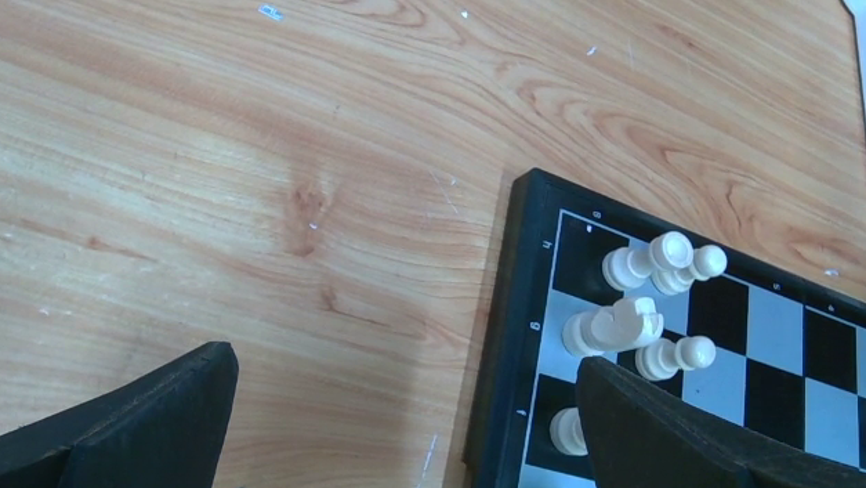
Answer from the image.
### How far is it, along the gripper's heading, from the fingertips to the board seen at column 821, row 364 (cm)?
I'd say 6.2cm.

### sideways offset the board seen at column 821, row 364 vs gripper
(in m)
Approximately 0.180m right.

